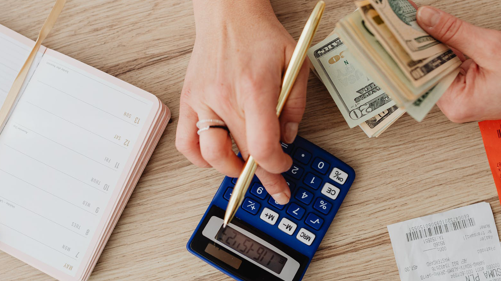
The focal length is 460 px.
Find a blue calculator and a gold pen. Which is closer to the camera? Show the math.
Blue calculator: pixel (275, 226), depth ≈ 34.6 cm
Gold pen: pixel (280, 104), depth ≈ 30.1 cm
Depths: 30.1 < 34.6
Closer: gold pen
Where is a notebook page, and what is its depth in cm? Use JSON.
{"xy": [62, 164], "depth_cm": 34.6}
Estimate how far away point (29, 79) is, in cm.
35.6
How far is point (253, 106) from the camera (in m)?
0.30
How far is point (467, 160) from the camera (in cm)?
34.9
